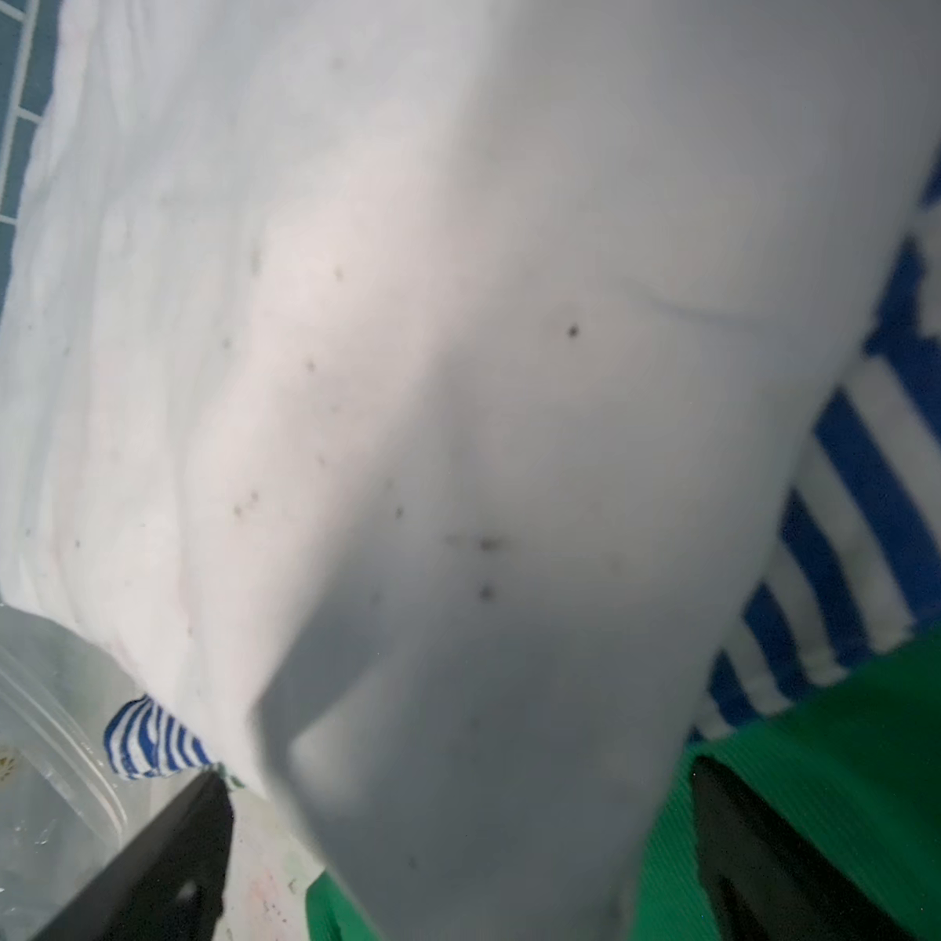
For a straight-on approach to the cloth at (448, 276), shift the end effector 0.2 centimeters to the left and 7.9 centimeters up.
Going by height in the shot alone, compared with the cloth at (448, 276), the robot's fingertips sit lower.
